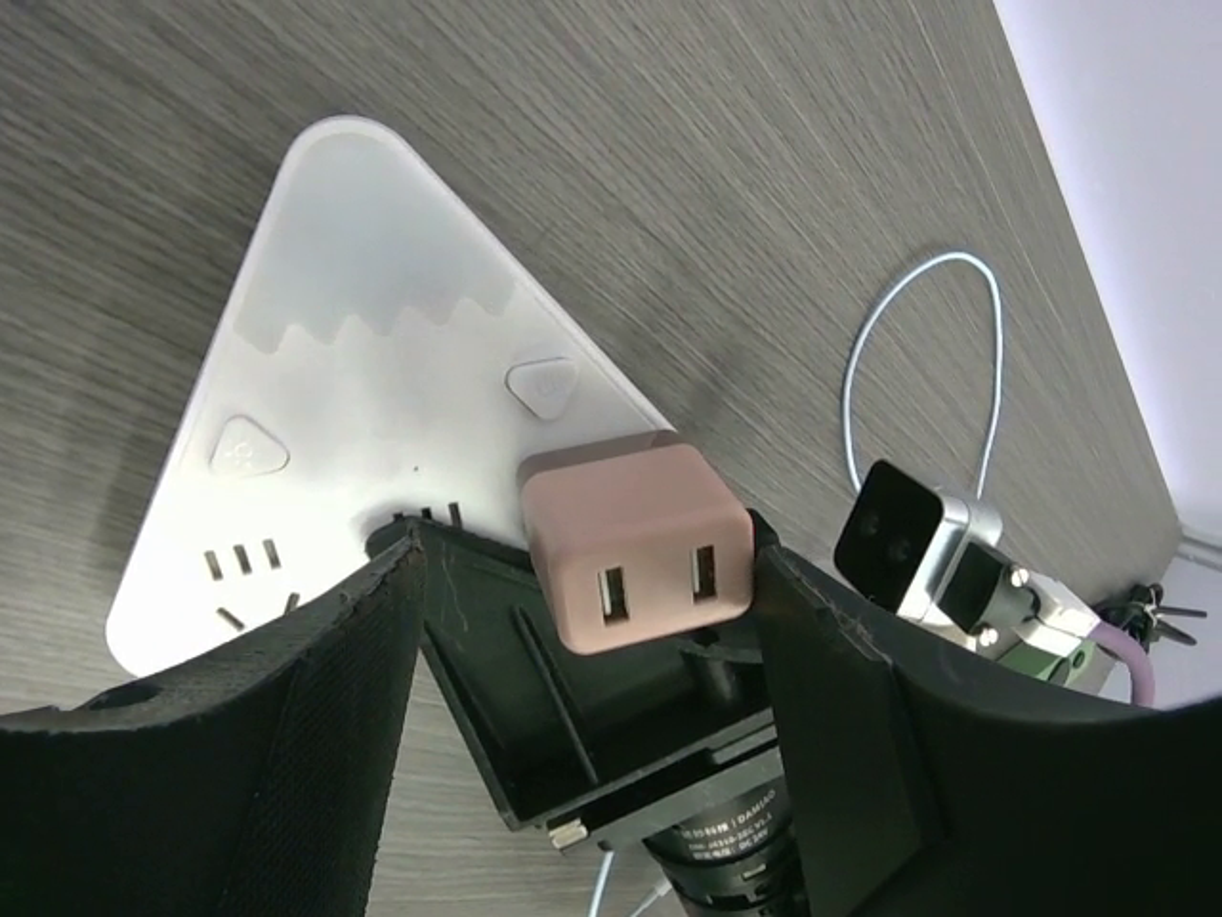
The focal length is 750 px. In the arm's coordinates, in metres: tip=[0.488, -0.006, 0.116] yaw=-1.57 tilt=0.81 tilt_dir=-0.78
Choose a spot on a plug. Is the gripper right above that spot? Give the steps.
Plug: at (642, 543)
Where the gripper would land: (595, 554)
Offset right in the picture: about 0.000 m
Offset up in the picture: about 0.008 m
Picture right, in the arm's axes = (cos(yaw), sin(yaw)) = (cos(-1.57), sin(-1.57)) = (0.001, -1.000)
Picture up, in the arm's axes = (-sin(yaw), cos(yaw)) = (1.000, 0.001)
Move = offset right * picture right + offset up * picture up = 0.000 * (0.001, -1.000) + 0.008 * (1.000, 0.001) = (0.008, 0.000) m
Target = tip + move = (0.488, -0.006) + (0.008, 0.000) = (0.496, -0.006) m
Distance to move = sqrt(0.008^2 + 0.000^2) = 0.008 m
Lined up (within 0.02 m)? 0.008 < 0.02, so yes
